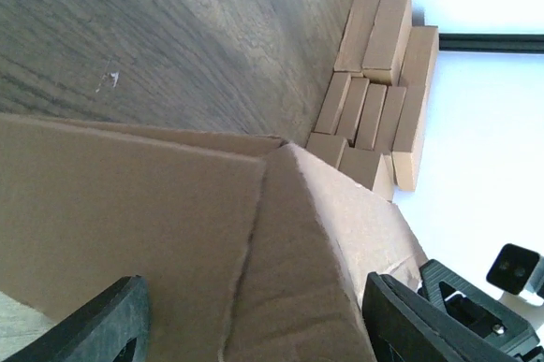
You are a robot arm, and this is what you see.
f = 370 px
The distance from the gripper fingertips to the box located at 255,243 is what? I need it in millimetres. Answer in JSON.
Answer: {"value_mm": 19}
